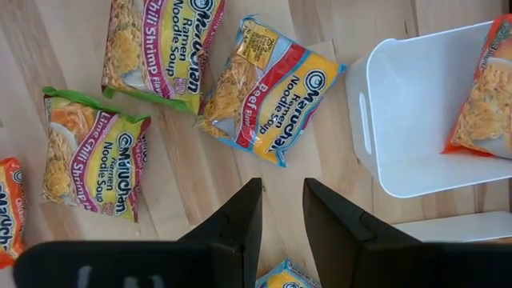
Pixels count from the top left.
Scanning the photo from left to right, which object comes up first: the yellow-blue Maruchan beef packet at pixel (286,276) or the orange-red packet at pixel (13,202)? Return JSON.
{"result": "the orange-red packet"}

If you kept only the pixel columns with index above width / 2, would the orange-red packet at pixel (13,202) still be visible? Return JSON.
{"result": "no"}

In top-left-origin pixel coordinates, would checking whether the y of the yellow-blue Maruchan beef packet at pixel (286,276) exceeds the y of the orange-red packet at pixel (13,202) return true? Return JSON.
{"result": "yes"}

